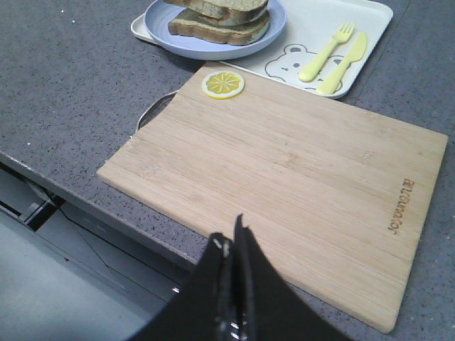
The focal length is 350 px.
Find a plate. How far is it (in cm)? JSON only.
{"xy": [160, 12], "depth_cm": 58.1}
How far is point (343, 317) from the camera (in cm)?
30.2
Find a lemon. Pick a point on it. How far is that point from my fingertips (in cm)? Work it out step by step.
Where the fingertips would meet: at (234, 258), depth: about 11.7 cm
Lemon: at (220, 84), depth: about 47.4 cm
Ahead = object depth - fingertip depth = 47.4 - 11.7 = 35.7 cm
Right of the fingertips: about -0.9 cm
Down from the fingertips: about -13.7 cm
Straight-line distance = sqrt(ahead^2 + right^2 + down^2) = sqrt(35.7^2 + (-0.9)^2 + (-13.7)^2) = 38.2 cm
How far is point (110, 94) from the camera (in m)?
0.504
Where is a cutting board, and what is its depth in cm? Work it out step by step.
Location: (329, 179)
Edges: (169, 103), (419, 236)
Apparent size = sqrt((419 - 169)^2 + (236 - 103)^2) = 283 px
Real size: about 32.1 cm
Depth = focal length * real size / apparent size = 350 * 32.1 / 283 = 39.7 cm
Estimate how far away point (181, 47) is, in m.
0.501
